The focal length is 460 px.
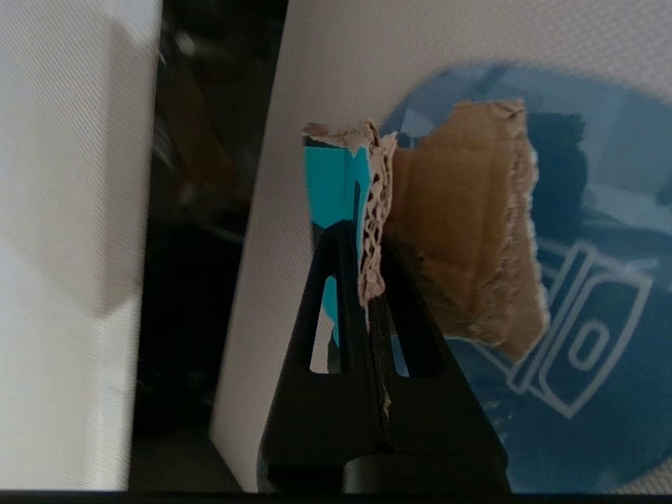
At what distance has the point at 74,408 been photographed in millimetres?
154

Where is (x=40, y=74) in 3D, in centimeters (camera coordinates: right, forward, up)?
(-7.4, 11.0, 4.4)

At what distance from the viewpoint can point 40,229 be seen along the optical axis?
0.426 feet

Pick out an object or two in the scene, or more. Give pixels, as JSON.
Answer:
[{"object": "round blue sticker", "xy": [635, 295]}, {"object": "torn brown cardboard scrap", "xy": [467, 232]}]

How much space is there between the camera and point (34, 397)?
0.168 metres

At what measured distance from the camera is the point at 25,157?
0.122m

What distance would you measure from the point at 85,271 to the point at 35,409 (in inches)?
3.39

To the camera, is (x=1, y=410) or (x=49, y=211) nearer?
(x=49, y=211)

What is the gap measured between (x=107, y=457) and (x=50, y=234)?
0.080 metres

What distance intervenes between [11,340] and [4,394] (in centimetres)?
3.8

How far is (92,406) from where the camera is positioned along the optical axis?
0.481 ft

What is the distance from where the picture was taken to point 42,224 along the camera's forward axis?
129 millimetres

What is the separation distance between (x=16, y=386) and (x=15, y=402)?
11mm

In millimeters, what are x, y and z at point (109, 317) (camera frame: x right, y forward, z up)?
(-66, 129, -19)

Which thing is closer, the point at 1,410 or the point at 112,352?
the point at 112,352

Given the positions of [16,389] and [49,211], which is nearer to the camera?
[49,211]

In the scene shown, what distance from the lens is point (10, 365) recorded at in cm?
17.0

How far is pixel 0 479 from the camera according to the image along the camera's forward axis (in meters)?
0.216
